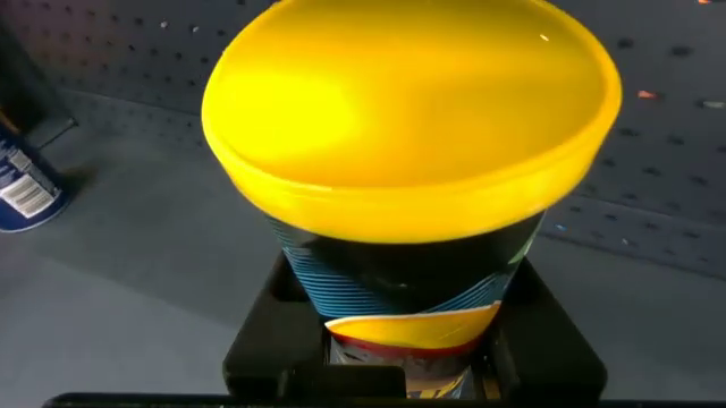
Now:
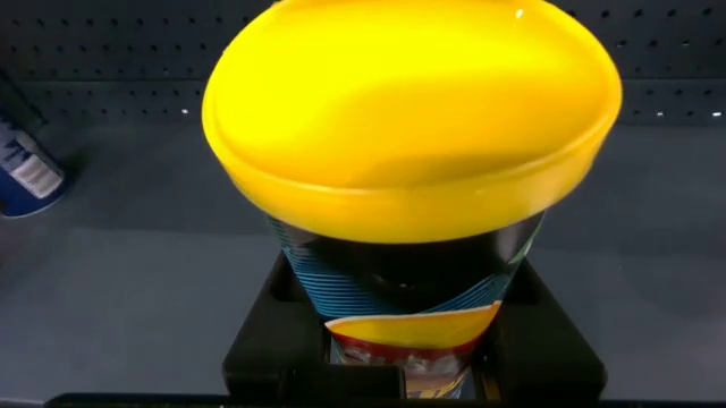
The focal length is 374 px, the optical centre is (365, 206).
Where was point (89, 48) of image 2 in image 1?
[110, 67]
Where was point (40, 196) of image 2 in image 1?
[27, 216]
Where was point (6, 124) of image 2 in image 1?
[1, 141]
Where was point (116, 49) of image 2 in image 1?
[135, 72]
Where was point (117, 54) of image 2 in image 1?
[136, 78]
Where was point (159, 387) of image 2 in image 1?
out of view
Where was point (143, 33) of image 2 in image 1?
[160, 62]
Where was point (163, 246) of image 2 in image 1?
[117, 307]
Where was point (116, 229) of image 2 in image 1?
[82, 271]
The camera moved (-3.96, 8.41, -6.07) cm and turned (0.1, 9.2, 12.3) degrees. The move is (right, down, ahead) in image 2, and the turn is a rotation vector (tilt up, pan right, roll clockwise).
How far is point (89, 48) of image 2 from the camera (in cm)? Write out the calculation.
Same point in image 1: (110, 67)
Lens distortion: small
With the camera's turn undone = (110, 67) rotated by (-0.1, -9.2, -12.3) degrees = (-18, 120)
Parallax in x = -18 - 89 = -107 px
Pixels from centre = -18 - 365 = -383 px
Depth = (focal length * move right - pixels from centre * move ahead) / parallax = (374 * (-3.96) - (-383) * (-6.07)) / (-107) = (-1481.04 - 2324.81) / (-107) = -3805.85 / (-107) = 35.6 cm
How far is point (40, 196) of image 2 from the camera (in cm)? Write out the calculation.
Same point in image 1: (27, 216)
Lens distortion: small
With the camera's turn undone = (27, 216) rotated by (-0.1, -9.2, -12.3) degrees = (-89, 311)
Parallax in x = -89 - 40 = -129 px
Pixels from centre = -89 - 365 = -454 px
Depth = (focal length * move right - pixels from centre * move ahead) / parallax = (374 * (-3.96) - (-454) * (-6.07)) / (-129) = (-1481.04 - 2755.78) / (-129) = -4236.82 / (-129) = 32.8 cm
